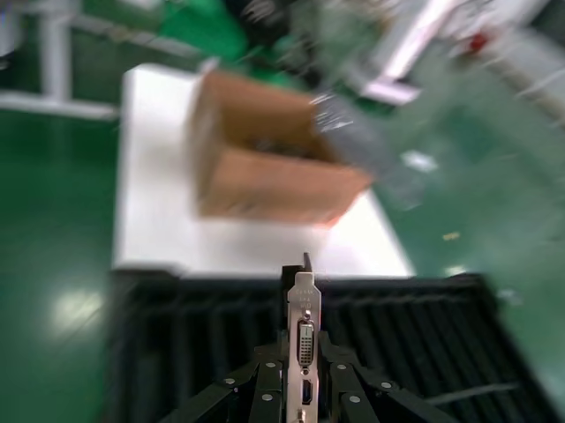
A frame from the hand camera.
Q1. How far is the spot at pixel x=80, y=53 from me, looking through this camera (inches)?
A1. approximately 81.7 in

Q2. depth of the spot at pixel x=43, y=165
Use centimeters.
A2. approximately 140.1 cm

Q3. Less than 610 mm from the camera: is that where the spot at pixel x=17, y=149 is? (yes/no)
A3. no

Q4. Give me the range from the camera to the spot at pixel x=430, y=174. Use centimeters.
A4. approximately 283.4 cm

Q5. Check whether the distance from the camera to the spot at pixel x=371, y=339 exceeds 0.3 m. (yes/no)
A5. yes

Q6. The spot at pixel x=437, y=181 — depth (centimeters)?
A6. approximately 281.5 cm

